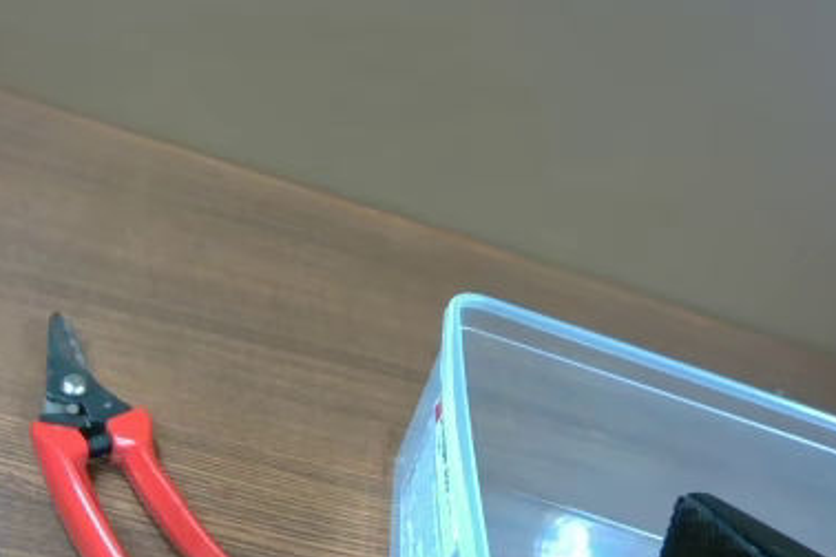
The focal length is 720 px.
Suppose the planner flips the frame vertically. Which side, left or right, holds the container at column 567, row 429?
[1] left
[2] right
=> [2]
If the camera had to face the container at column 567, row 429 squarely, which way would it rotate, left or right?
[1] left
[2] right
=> [2]
